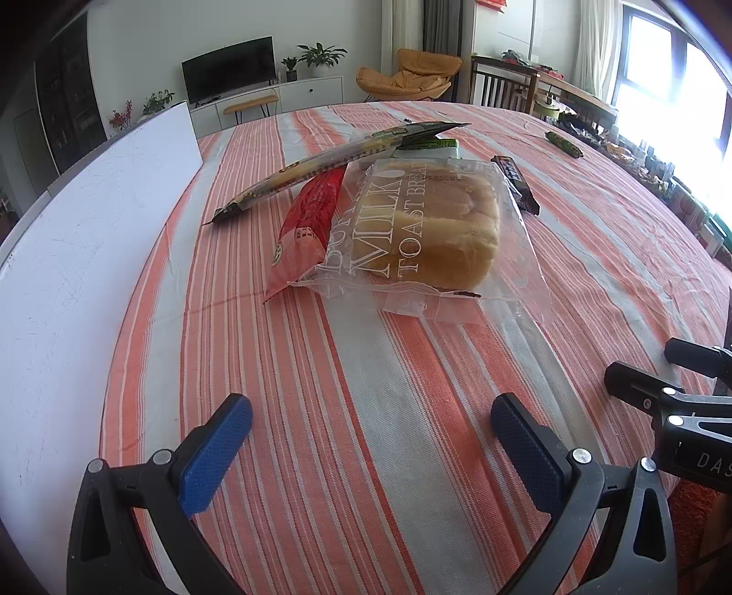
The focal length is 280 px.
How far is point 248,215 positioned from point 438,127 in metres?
0.17

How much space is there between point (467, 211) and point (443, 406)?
85 millimetres

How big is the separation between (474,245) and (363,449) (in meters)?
0.09

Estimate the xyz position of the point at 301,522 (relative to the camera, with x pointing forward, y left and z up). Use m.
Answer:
(0.083, 0.026, -0.078)

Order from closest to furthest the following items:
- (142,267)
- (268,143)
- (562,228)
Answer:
1. (142,267)
2. (562,228)
3. (268,143)

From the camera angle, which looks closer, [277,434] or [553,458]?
[553,458]

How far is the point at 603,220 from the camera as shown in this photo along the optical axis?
21.4 centimetres

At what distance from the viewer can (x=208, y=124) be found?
1822 millimetres

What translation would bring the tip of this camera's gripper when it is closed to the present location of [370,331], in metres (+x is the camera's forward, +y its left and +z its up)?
(0.005, -0.001, 0.027)

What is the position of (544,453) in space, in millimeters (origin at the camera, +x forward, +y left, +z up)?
(66, -53, -42)

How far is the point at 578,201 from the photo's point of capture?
0.765ft

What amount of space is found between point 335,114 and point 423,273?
0.45 m

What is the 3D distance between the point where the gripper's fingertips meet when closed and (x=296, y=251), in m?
0.07

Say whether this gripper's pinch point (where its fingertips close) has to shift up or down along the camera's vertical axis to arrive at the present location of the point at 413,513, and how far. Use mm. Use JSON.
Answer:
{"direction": "down", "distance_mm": 39}

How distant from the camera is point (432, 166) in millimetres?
138

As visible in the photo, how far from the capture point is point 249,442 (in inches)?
4.01

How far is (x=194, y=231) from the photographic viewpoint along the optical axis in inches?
7.65

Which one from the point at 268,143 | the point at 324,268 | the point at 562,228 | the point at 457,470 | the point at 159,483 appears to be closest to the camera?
the point at 159,483

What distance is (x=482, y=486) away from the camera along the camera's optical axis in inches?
3.53

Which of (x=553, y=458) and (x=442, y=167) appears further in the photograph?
(x=442, y=167)

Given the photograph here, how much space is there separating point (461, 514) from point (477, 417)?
0.04 metres

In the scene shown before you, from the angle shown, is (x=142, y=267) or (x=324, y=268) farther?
(x=142, y=267)

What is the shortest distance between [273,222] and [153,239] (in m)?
0.12

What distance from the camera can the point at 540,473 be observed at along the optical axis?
0.06 metres

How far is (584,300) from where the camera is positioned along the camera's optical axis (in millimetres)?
147

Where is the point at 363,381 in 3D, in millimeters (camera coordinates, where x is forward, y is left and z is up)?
(120, 3, -29)

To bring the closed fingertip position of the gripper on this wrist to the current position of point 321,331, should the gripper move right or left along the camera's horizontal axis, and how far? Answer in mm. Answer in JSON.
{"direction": "left", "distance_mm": 23}
